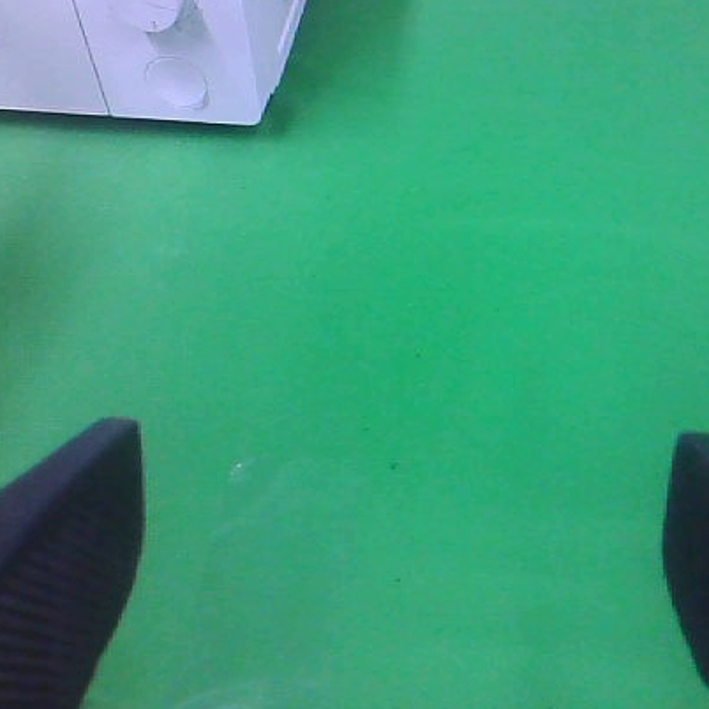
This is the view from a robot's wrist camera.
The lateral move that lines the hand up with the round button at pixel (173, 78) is 128 mm left.
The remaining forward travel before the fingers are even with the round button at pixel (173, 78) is 405 mm.
